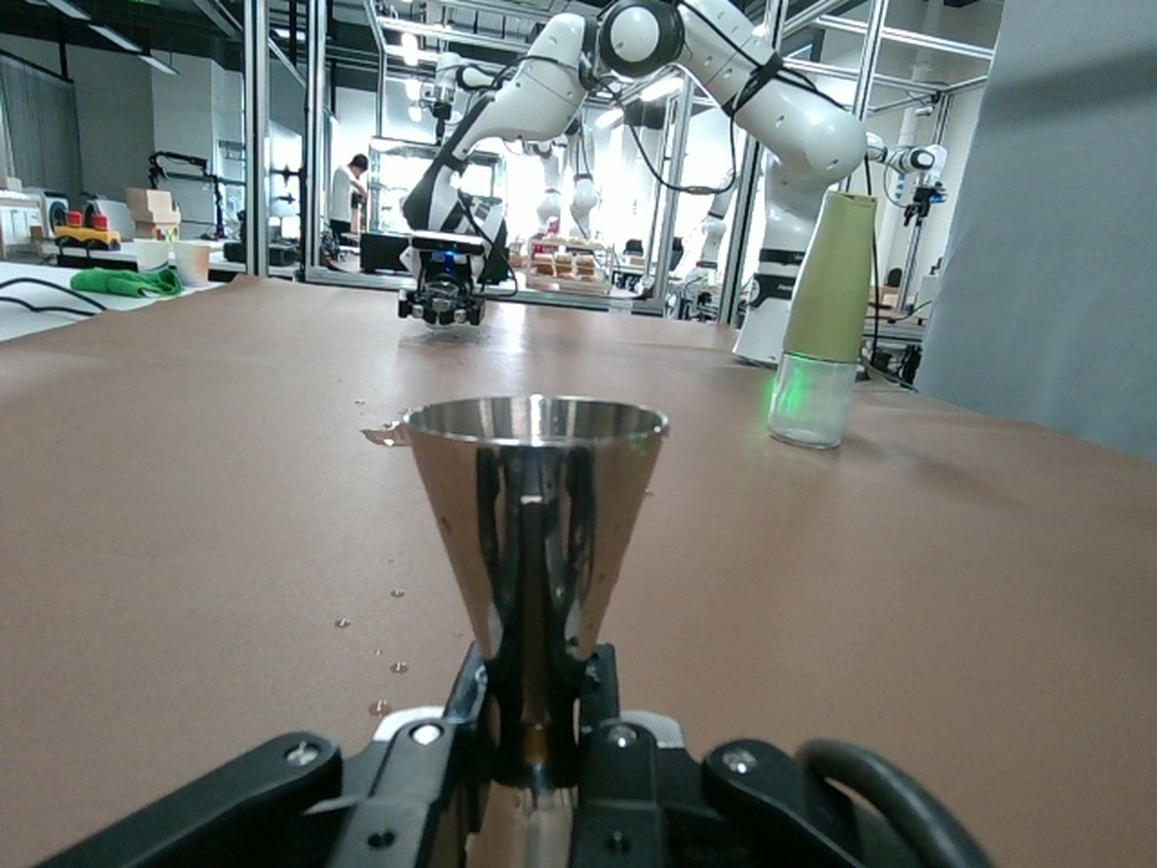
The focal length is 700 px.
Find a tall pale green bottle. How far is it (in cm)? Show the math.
Location: (828, 306)
Edge pixels: (802, 443), (852, 193)
Span in pixels = sqrt((852 - 802)^2 + (443 - 193)^2) = 255 px
Real span: about 22.9 cm
Depth = focal length * real span / span in pixels = 700 * 22.9 / 255 = 62.9 cm
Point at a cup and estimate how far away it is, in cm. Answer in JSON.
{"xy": [190, 252], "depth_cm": 146.0}
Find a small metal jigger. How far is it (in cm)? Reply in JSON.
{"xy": [536, 478], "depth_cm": 10.0}
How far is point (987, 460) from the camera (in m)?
0.69
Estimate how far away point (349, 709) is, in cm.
23.7
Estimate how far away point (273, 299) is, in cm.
132.0
